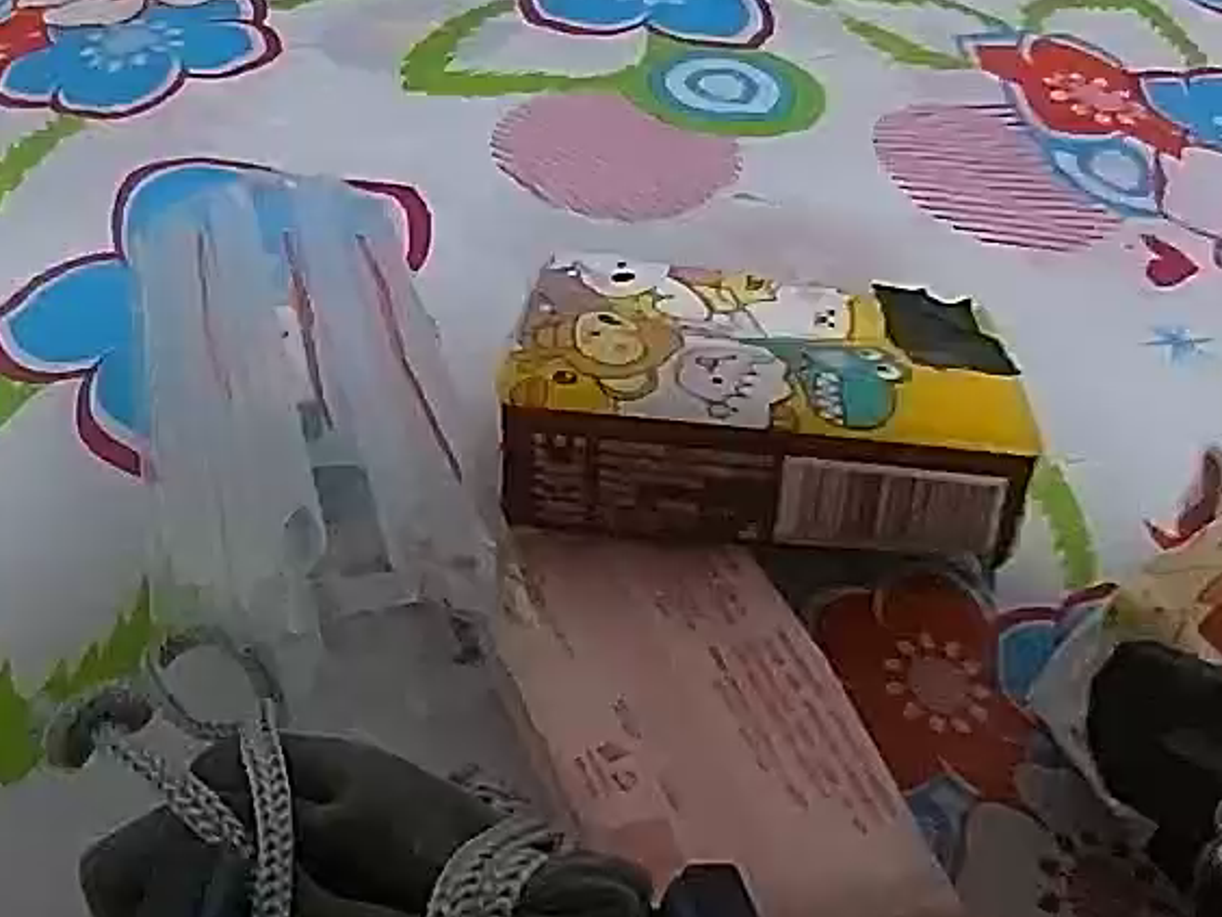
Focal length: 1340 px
Question: Tell me the distance from the viewpoint to the yellow cartoon tissue pack located at (685, 404). In centimeters, please.
Answer: 17.2

Question: What would a ruler say the yellow cartoon tissue pack located at (685, 404) is, lengthwise? In centimeters, please.
Answer: 7.3

